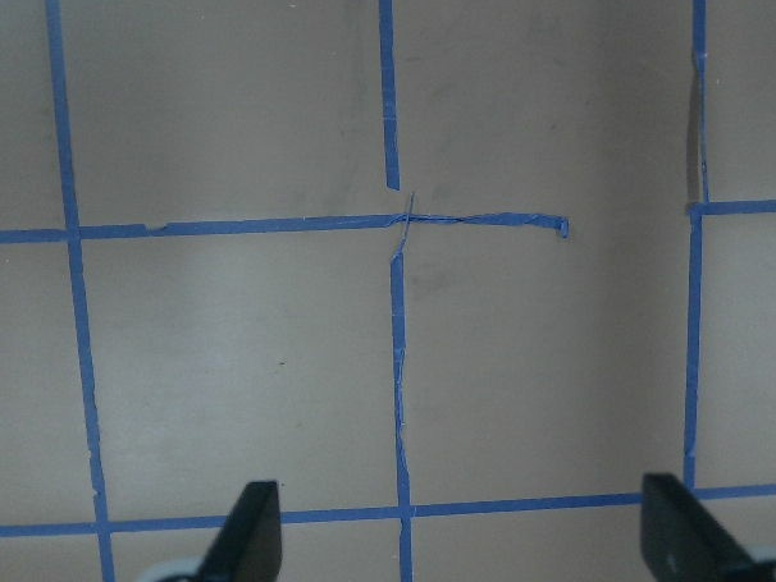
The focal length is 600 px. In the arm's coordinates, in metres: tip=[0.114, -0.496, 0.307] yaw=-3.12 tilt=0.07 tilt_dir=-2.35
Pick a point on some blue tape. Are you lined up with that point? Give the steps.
Blue tape: pixel (67, 179)
Spot straight below the gripper: (413, 328)
Error right in the picture ≈ -0.255 m
Error up in the picture ≈ 0.121 m
Picture right, in the arm's axes = (cos(yaw), sin(yaw)) = (cos(-3.12), sin(-3.12)) = (-1.000, -0.022)
Picture up, in the arm's axes = (-sin(yaw), cos(yaw)) = (0.022, -1.000)
Move = error right × picture right + error up × picture up = -0.255 × (-1.000, -0.022) + 0.121 × (0.022, -1.000) = (0.258, -0.115) m
Target = tip + move = (0.114, -0.496) + (0.258, -0.115) = (0.372, -0.611) m
Distance to move = √(0.258² + (-0.115)²) = 0.282 m
Lined up (within 0.02 m)? 0.282 ≥ 0.02, so no
